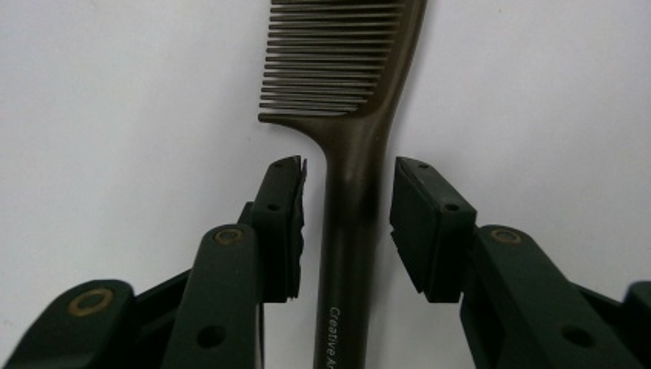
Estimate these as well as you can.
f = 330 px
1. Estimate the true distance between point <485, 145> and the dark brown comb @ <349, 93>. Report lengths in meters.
It comes to 0.048 meters.
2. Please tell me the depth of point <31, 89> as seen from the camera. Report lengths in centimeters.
Roughly 13.7 centimeters.
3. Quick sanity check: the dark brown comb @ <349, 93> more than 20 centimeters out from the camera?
no
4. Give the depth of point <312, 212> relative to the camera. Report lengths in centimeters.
It's 12.2 centimeters away.
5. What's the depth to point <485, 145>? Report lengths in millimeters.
Close to 106 millimeters.
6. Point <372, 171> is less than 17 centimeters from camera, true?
yes
